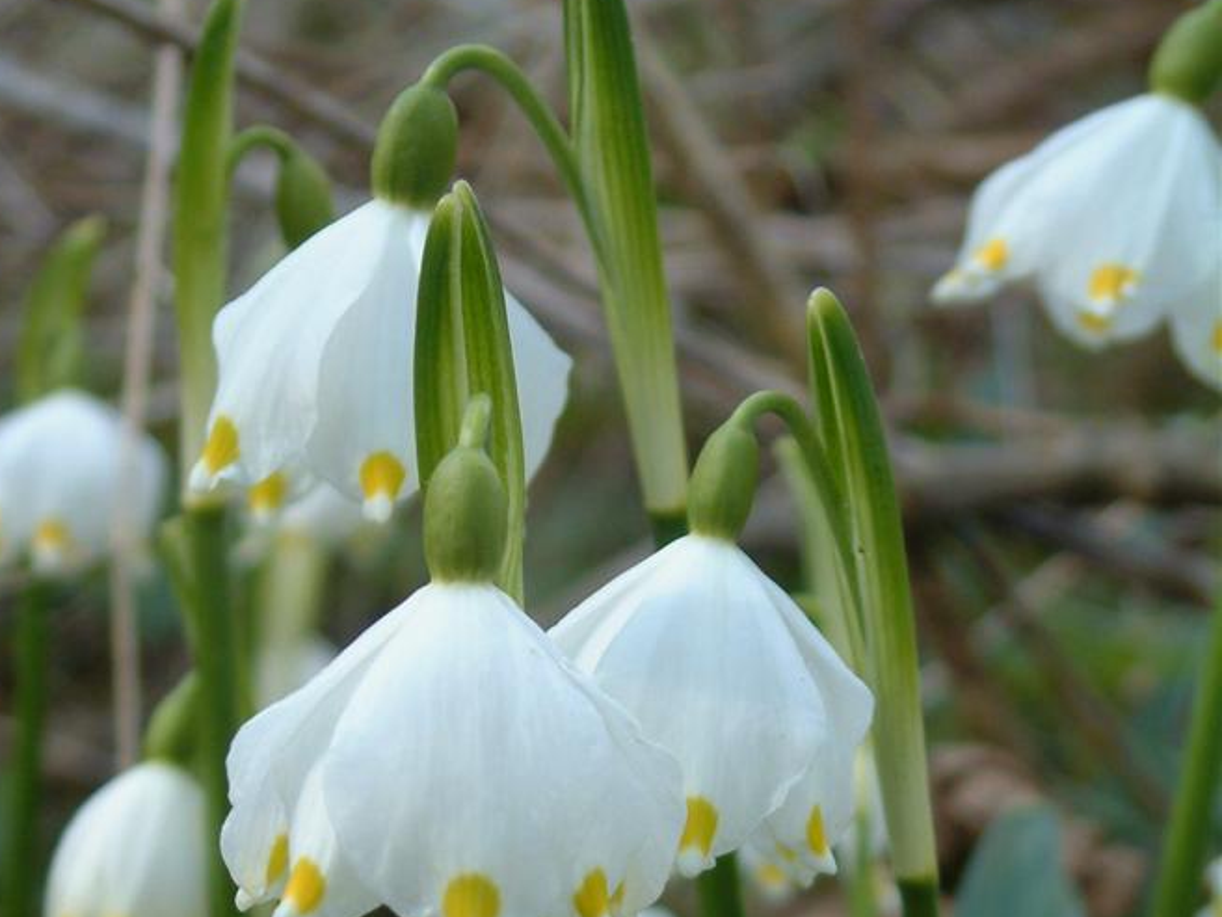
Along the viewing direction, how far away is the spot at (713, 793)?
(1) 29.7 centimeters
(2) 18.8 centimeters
2
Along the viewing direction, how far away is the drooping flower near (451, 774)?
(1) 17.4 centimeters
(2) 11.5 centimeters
1
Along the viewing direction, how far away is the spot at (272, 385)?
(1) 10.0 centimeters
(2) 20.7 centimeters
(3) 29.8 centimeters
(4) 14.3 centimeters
2
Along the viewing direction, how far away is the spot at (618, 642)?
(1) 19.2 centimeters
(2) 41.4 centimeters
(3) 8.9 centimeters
1
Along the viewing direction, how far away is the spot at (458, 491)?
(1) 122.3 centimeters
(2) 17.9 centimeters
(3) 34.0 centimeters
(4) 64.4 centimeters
2
